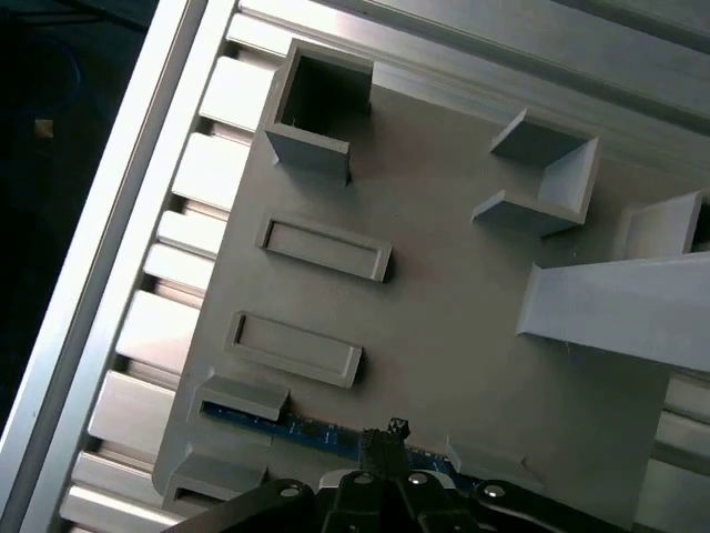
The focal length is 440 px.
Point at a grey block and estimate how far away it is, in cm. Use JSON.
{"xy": [324, 244], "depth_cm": 19.2}
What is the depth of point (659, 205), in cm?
18.4
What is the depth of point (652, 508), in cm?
20.7
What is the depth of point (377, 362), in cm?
20.0
